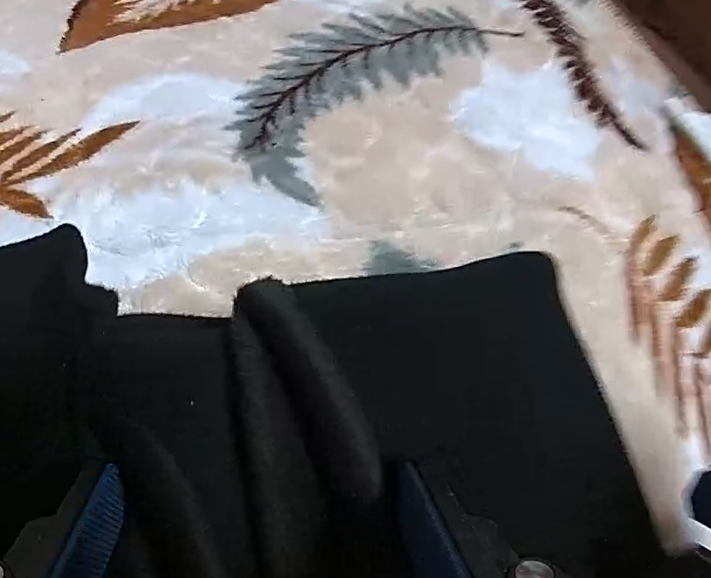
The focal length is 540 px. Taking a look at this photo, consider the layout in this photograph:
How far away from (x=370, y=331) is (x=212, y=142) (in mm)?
111

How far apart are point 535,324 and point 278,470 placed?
98 millimetres

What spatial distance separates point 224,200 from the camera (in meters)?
0.19

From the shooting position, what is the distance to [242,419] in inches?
4.83

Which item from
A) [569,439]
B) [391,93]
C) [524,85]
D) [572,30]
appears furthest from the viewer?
[572,30]

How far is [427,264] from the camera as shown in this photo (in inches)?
8.20

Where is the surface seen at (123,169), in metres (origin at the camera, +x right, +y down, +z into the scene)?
(-0.086, -0.047, 0.187)

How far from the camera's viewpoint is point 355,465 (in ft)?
0.39

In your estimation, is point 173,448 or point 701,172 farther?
point 701,172

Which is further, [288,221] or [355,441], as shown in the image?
[288,221]

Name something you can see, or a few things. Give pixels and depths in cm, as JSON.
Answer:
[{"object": "leaf-patterned blanket", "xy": [200, 103], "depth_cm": 21.9}]

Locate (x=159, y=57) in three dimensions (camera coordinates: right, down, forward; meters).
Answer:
(-0.090, -0.114, 0.231)

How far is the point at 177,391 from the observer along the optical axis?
122mm

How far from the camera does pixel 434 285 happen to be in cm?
16.4

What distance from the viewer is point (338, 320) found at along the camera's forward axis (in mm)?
144

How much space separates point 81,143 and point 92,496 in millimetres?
154

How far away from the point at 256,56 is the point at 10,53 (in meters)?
0.13

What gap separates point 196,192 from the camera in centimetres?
18.9
